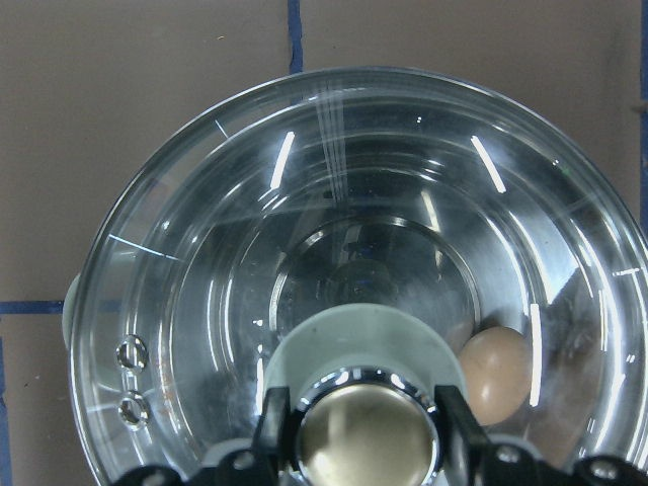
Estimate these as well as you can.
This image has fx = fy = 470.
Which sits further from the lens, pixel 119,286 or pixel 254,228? Pixel 254,228
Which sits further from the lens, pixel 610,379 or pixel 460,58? Pixel 460,58
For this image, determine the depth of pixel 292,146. 21.5 centimeters
